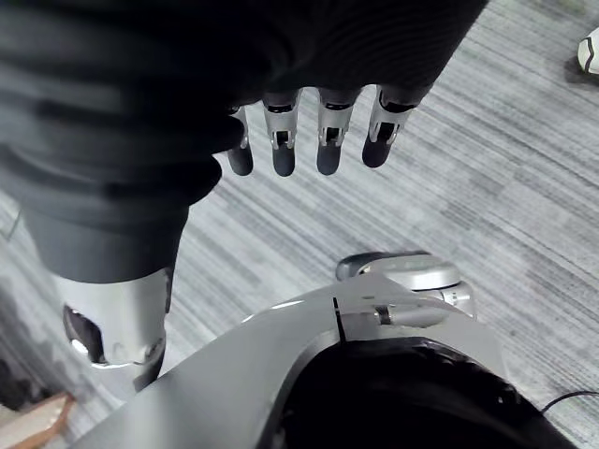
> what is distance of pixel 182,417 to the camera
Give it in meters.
0.067
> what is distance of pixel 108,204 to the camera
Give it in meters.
0.056
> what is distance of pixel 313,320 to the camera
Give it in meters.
0.138
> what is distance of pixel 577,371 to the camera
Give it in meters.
0.498
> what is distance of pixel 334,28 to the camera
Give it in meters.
0.062
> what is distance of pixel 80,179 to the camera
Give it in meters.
0.053
